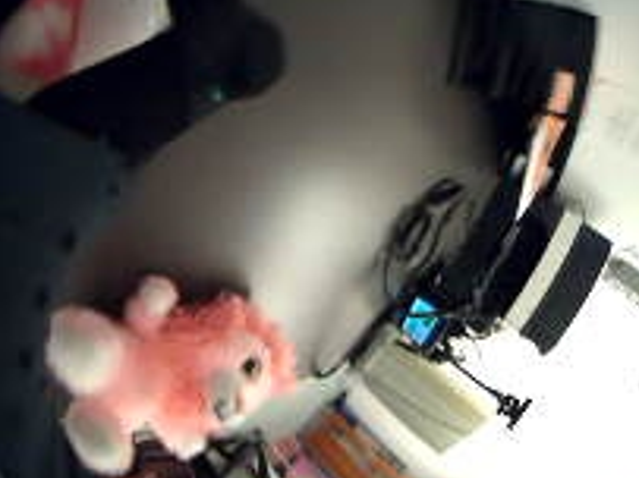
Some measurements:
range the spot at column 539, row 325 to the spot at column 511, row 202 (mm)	496
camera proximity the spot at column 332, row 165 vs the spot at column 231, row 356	spot at column 231, row 356
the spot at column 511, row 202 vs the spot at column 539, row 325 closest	spot at column 539, row 325
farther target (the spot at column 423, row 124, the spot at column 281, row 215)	spot at column 423, row 124
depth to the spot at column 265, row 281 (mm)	211
